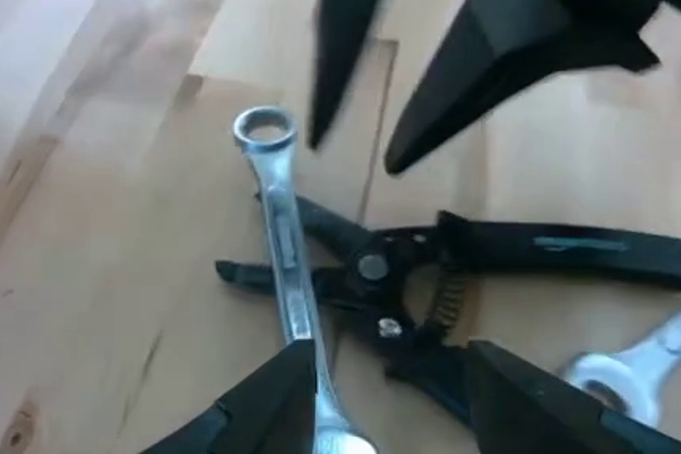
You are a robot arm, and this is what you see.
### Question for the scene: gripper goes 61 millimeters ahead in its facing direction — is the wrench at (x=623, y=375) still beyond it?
No

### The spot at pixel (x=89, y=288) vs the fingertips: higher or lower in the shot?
Higher

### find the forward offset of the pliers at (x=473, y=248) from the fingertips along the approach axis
68 millimeters

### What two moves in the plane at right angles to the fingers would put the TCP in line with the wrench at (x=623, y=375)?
Right: 75 millimeters; down: 28 millimeters

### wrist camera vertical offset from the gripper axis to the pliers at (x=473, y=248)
Up: 4 millimeters

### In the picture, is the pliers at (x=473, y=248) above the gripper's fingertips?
Yes

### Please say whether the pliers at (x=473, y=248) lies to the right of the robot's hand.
Yes

